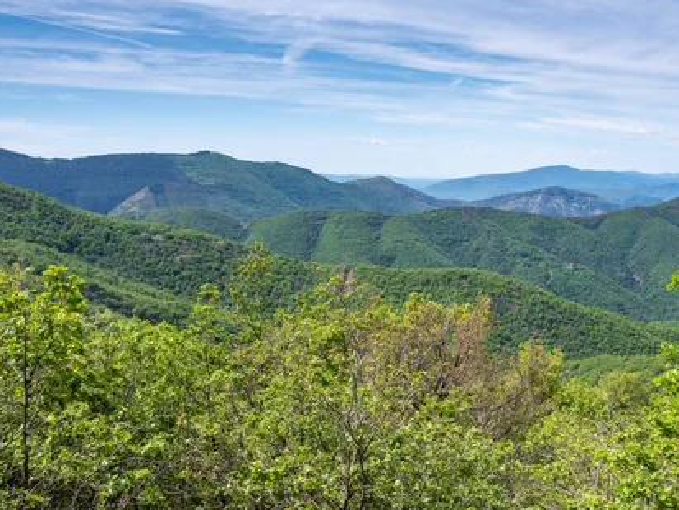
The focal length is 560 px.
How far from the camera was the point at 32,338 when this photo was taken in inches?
481

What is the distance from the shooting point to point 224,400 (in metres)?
17.7

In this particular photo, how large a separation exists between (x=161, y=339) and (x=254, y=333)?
5549mm

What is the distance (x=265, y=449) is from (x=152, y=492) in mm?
3071

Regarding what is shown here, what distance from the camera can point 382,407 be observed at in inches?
481

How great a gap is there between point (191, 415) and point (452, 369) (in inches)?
607

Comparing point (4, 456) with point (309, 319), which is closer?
point (4, 456)

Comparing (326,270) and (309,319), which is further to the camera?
(326,270)

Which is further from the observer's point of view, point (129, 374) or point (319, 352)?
point (319, 352)

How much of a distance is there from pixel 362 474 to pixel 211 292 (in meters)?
15.3

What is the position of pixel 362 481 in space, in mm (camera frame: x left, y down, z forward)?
(-515, 4942, 12206)

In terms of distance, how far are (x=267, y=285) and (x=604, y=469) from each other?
1725 cm

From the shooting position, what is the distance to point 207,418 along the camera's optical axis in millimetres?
16688

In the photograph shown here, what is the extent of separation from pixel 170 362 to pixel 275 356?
3.76 metres

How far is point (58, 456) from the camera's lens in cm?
1291

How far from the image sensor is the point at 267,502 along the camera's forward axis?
46.9ft

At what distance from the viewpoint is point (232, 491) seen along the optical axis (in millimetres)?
13007

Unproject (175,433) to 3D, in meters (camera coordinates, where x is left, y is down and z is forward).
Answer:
(5.01, 5.49, 17.57)

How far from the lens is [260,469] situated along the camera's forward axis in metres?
11.8

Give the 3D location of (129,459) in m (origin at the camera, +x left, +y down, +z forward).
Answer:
(5.17, 5.07, 14.21)

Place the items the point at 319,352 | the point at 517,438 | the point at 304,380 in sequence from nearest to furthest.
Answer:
the point at 304,380 < the point at 319,352 < the point at 517,438

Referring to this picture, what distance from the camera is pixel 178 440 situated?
17292 mm

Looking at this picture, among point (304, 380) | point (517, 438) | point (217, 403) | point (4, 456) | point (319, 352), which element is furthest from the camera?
point (517, 438)
